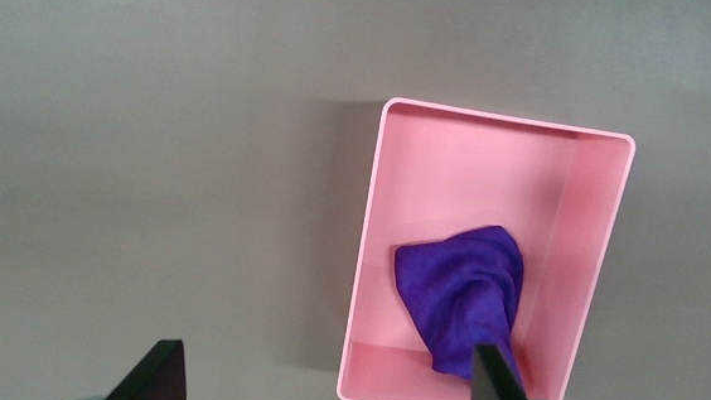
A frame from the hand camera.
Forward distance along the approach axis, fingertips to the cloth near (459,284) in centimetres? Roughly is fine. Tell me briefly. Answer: Roughly 39 centimeters ahead of the tips.
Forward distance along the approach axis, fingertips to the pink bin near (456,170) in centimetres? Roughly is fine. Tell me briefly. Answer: Roughly 40 centimeters ahead of the tips.
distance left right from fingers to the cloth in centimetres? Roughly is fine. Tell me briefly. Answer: Estimate: 12 centimeters right.
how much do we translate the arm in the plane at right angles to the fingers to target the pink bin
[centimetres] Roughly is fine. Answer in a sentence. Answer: Slide 12 centimeters right and 2 centimeters up.
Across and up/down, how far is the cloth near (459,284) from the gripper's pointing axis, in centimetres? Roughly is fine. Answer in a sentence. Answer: It's 12 centimeters right and 11 centimeters down.
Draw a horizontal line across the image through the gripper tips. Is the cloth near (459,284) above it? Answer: Yes.
